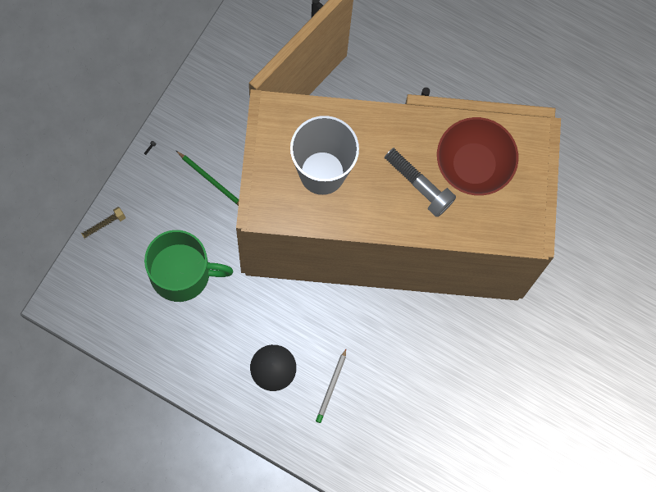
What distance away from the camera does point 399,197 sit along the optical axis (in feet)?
6.429

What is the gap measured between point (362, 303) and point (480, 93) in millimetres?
378

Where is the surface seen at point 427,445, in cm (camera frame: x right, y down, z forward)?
(14.4, 28.8, 214.1)

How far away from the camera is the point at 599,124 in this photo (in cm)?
226.8

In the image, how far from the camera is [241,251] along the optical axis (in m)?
2.064

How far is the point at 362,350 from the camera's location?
7.124 ft

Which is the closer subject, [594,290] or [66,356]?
[594,290]

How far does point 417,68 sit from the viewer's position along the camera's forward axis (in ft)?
7.484

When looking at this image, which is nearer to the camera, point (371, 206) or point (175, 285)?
point (371, 206)

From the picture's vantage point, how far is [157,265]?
7.181 ft

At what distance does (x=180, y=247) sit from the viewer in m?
2.197

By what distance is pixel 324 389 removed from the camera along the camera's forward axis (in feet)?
7.072

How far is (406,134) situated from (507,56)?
1.256 ft

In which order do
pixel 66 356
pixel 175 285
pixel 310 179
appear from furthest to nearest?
pixel 66 356, pixel 175 285, pixel 310 179

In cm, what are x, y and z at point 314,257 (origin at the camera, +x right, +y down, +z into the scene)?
(-1.9, 1.6, 204.9)

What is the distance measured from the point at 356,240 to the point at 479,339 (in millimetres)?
334

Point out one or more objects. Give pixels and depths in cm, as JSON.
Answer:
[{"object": "bowl", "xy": [477, 156], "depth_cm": 197.2}, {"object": "bolt", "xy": [105, 222], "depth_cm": 219.3}]

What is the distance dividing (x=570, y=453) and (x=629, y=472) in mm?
89
